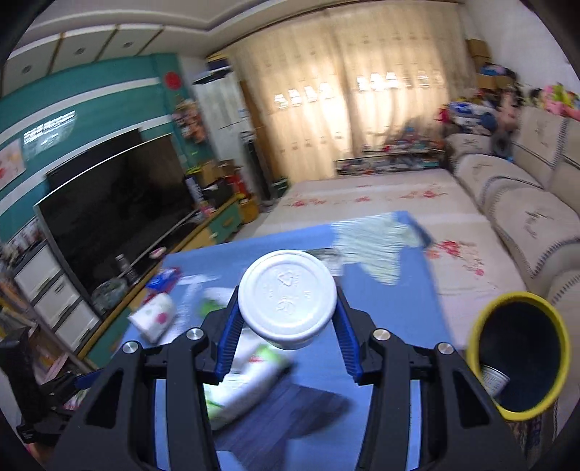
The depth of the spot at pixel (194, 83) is 2.0 metres.
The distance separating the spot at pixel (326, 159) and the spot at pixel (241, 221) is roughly 1.4 metres.
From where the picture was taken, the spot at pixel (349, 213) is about 1.6 metres away.
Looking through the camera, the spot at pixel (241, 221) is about 2.3 metres away.
